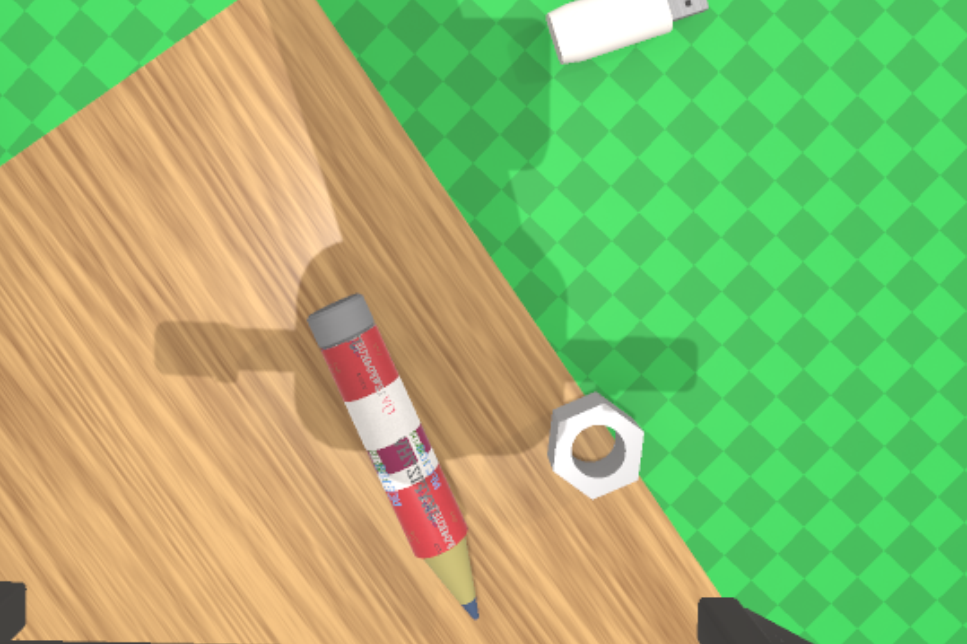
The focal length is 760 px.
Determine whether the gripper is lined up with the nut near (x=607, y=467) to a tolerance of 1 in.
no
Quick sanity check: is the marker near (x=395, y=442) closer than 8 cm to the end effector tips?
no
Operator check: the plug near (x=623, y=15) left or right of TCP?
right
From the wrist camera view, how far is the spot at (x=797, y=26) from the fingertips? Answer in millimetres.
roughly 207 mm
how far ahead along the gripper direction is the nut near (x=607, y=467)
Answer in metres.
roughly 0.110 m
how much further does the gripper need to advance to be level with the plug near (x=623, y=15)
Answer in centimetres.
roughly 10.5 cm
